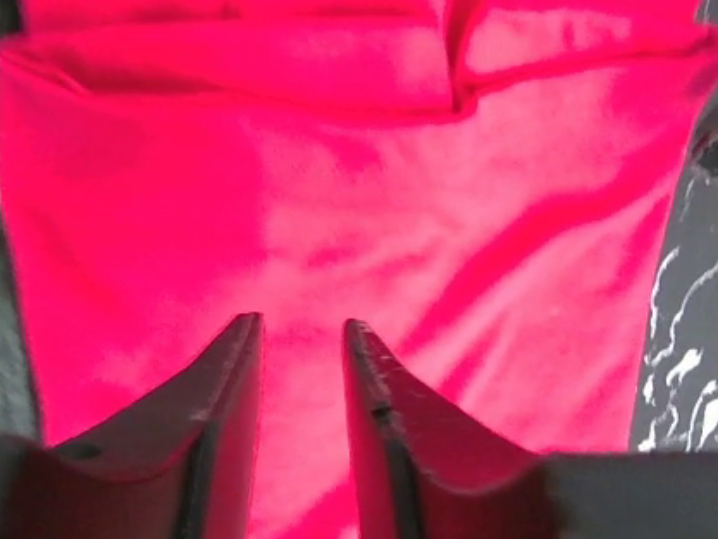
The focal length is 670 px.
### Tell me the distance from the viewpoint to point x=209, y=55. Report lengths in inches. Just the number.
6.0

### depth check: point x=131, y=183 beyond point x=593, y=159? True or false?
false

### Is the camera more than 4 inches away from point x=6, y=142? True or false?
true

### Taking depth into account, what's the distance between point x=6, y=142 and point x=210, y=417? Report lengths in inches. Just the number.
3.7

